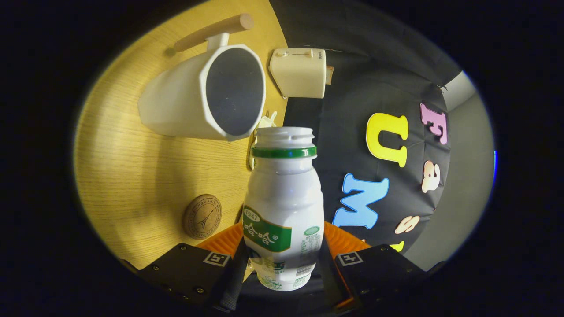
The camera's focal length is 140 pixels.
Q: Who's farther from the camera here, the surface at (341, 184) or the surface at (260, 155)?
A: The surface at (341, 184).
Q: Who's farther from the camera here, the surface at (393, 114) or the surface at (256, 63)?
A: The surface at (393, 114).
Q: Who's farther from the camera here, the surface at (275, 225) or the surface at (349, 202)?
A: The surface at (349, 202).
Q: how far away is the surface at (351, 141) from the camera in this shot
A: Approximately 73.5 centimetres.
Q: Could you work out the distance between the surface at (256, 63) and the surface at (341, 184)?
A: Approximately 74.7 centimetres.
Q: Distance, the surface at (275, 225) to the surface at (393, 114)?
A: Approximately 103.2 centimetres.
